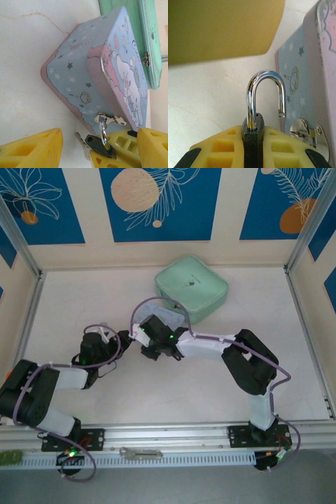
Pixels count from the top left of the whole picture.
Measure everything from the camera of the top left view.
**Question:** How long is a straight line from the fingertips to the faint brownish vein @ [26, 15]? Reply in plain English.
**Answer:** Straight-line range from the fingertips to the faint brownish vein @ [26, 15]: 13.6 cm.

